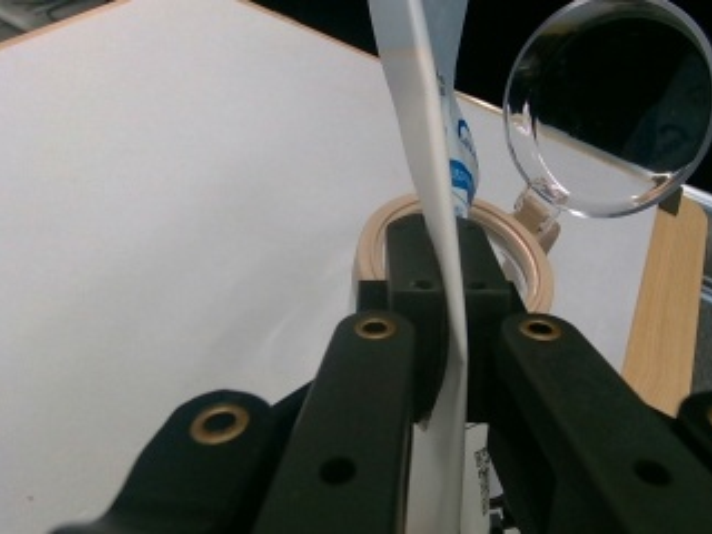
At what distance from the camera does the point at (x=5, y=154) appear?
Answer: 32.9 centimetres.
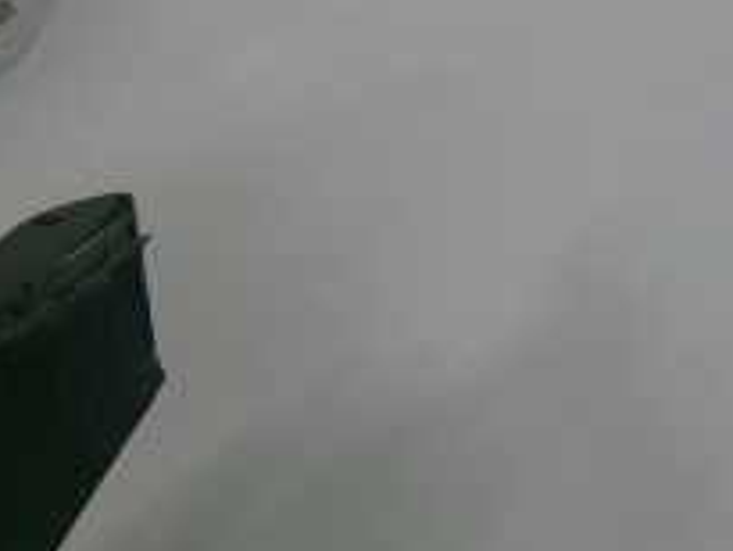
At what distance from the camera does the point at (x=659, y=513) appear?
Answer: 12.7 centimetres.
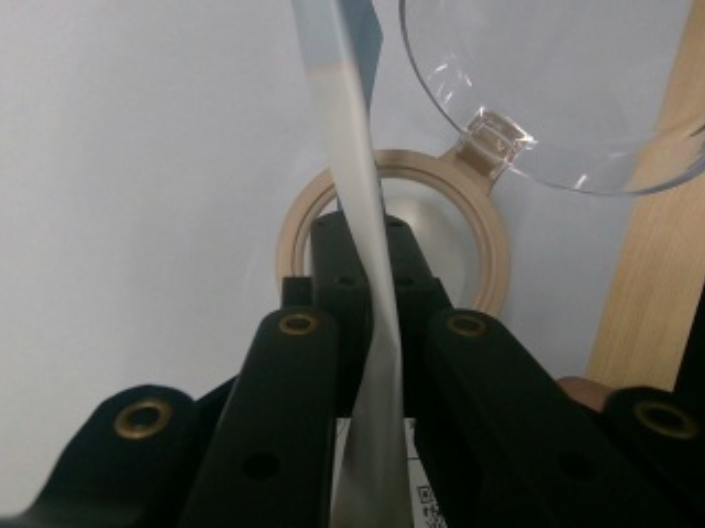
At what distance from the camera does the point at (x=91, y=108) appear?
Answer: 27.5 centimetres.
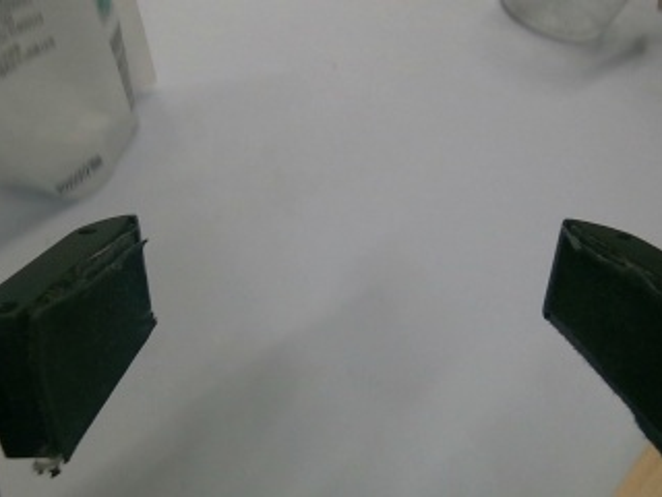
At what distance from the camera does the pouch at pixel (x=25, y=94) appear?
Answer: 13.8 centimetres.
